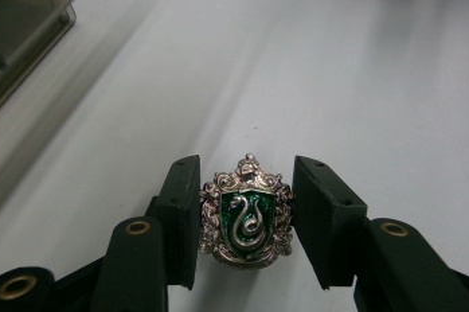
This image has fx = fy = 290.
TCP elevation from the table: 0.022 m.
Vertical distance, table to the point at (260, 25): 0.000 m.
